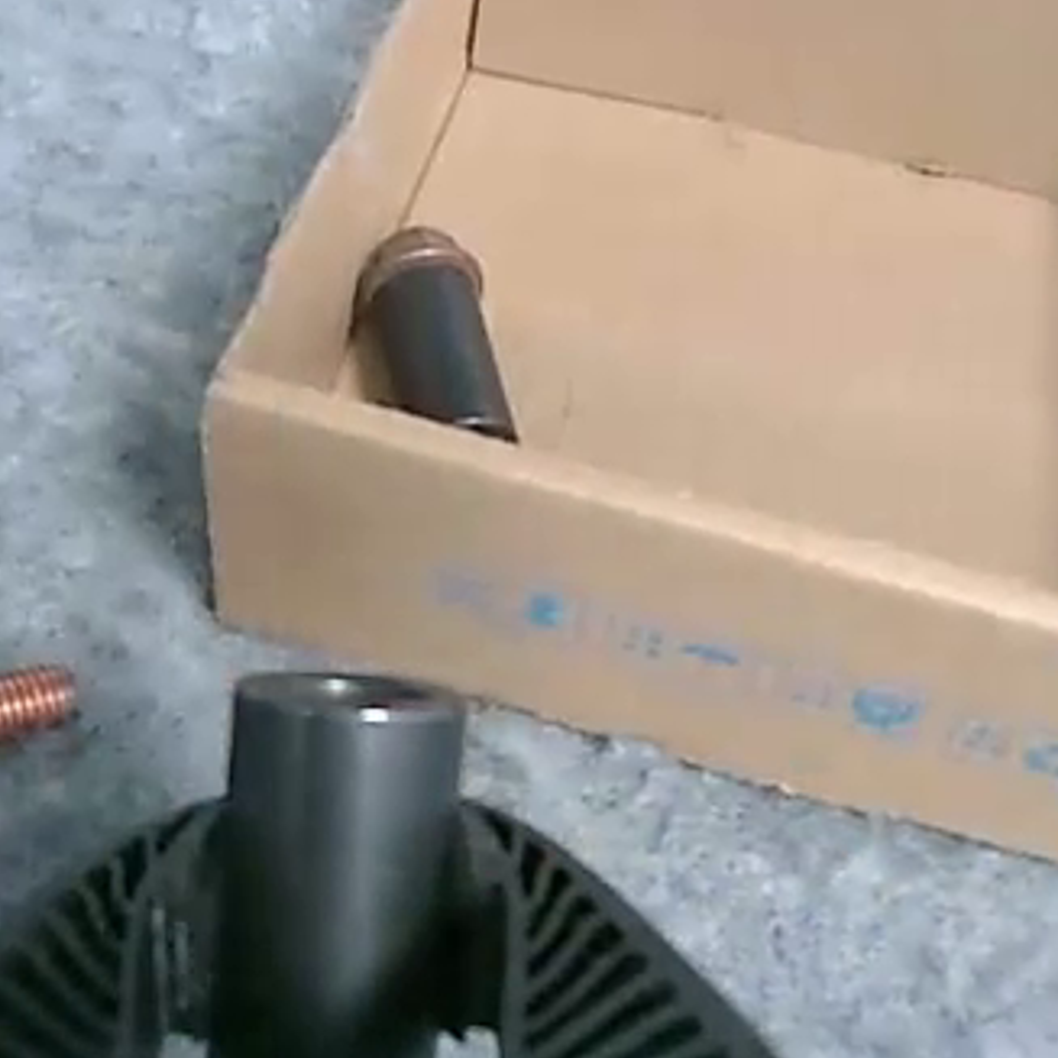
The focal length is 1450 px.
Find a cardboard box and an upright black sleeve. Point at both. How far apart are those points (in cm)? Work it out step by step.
Cardboard box: pixel (700, 639), depth ≈ 17.8 cm
Upright black sleeve: pixel (328, 901), depth ≈ 11.3 cm
Gap in the image plane ≈ 4.5 cm
Depth gap = 17.8 - 11.3 = 6.5 cm
Total distance = √(gap in the image plane² + depth gap²) = √(4.5² + 6.5²) = 7.9 cm
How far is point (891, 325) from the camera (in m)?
0.255
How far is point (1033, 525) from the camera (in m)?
0.231
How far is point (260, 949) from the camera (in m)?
0.115
